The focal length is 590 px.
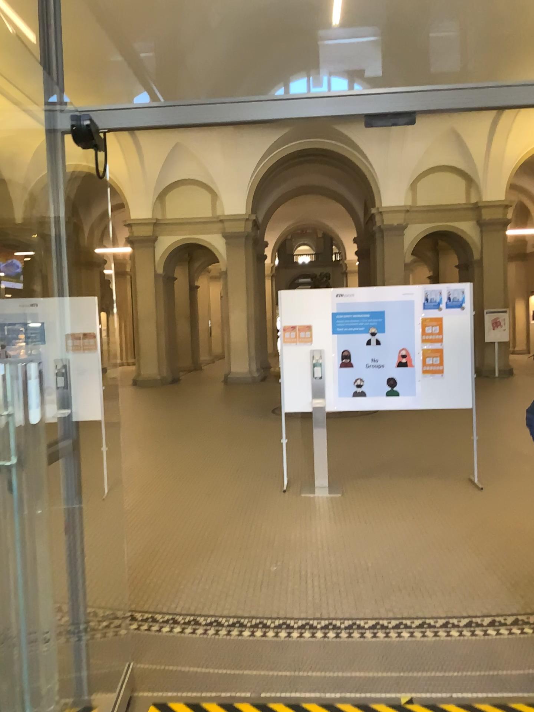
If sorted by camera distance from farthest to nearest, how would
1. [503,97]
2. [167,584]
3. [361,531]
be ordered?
1. [361,531]
2. [167,584]
3. [503,97]

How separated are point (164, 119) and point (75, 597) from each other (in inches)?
70.9

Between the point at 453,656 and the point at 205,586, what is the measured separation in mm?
1492

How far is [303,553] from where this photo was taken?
4.04m

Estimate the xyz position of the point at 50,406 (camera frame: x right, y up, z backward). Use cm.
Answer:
(-54, -15, -149)

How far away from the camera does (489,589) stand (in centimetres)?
338

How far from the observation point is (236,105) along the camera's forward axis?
7.73 ft

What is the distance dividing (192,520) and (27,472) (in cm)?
351

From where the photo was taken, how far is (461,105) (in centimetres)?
236

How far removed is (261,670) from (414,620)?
85 centimetres

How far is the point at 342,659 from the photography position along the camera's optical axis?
273 cm

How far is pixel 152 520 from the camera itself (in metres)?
4.79

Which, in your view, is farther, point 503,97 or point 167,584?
point 167,584

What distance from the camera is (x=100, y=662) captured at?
277cm

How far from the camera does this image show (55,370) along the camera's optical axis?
150 cm

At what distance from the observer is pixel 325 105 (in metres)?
2.36

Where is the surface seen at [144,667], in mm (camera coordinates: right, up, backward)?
(-559, -1473, -2732)

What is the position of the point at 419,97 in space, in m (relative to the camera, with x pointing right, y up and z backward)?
(0.62, 1.00, -2.37)

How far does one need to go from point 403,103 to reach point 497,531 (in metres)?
3.20

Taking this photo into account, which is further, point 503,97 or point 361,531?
point 361,531

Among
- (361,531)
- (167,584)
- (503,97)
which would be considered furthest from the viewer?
(361,531)

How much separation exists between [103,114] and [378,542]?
327 cm
